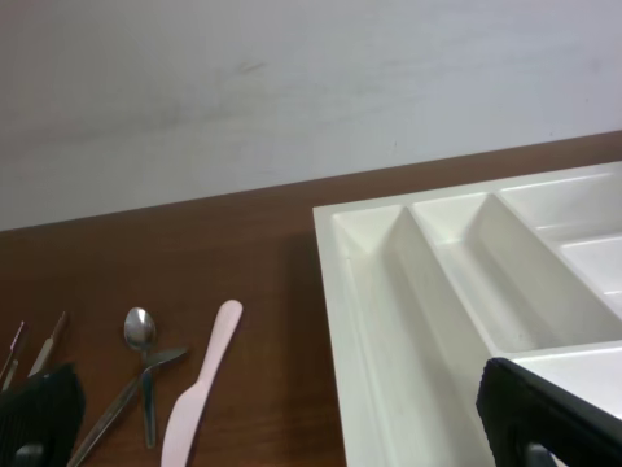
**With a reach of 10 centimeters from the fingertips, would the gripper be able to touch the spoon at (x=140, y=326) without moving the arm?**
No.

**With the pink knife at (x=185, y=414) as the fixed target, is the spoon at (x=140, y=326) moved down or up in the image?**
down

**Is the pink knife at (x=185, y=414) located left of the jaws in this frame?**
Yes.

